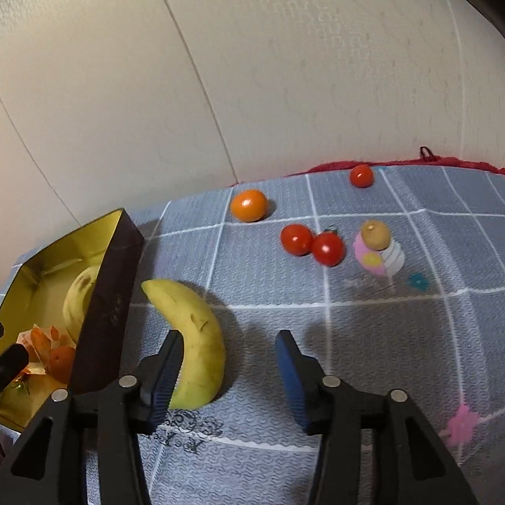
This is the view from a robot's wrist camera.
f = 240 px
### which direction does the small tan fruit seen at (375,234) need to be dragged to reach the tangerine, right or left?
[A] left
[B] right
A

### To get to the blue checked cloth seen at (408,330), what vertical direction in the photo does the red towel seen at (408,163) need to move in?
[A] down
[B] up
A

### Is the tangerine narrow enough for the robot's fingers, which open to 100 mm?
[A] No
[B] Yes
B

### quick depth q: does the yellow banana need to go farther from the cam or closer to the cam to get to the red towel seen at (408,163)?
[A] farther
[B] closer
A

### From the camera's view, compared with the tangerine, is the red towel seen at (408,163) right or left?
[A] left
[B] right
B

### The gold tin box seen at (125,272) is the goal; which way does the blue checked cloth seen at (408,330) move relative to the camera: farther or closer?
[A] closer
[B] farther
B

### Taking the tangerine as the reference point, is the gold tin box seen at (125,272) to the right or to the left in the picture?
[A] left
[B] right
A

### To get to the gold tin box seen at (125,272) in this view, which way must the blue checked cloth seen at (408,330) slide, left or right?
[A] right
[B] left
B

